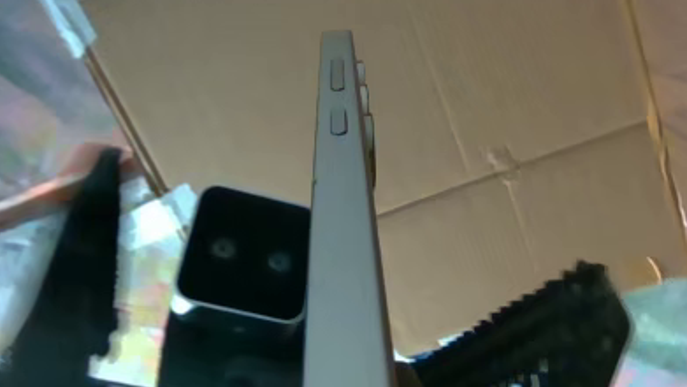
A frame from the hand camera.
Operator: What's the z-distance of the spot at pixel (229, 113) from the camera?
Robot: 0.693 m
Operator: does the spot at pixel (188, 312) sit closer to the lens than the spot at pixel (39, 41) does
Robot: yep
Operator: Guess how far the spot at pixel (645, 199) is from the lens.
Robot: 0.699 m
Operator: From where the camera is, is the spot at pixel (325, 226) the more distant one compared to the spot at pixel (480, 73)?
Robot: nope
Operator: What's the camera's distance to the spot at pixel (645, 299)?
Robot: 0.748 m
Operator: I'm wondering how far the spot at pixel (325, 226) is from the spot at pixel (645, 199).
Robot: 0.707 m
